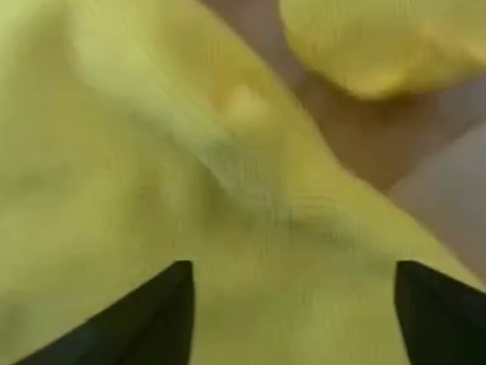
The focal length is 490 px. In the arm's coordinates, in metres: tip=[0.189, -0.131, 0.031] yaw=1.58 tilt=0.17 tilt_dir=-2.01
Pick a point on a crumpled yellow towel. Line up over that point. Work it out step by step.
Crumpled yellow towel: at (144, 178)
Spot straight below the gripper: (302, 248)
Gap right in the picture ≈ -0.040 m
Gap up in the picture ≈ 0.019 m
Picture right, in the arm's axes = (cos(yaw), sin(yaw)) = (cos(1.58), sin(1.58)) = (-0.009, 1.000)
Picture up, in the arm's axes = (-sin(yaw), cos(yaw)) = (-1.000, -0.009)
Move = gap right × picture right + gap up × picture up = -0.040 × (-0.009, 1.000) + 0.019 × (-1.000, -0.009) = (-0.019, -0.040) m
Goal = tip + move = (0.189, -0.131) + (-0.019, -0.040) = (0.170, -0.171) m
Distance to move = √((-0.019)² + (-0.040)²) = 0.044 m
Lined up before the move (within 0.02 m)? 0.044 ≥ 0.02, so no
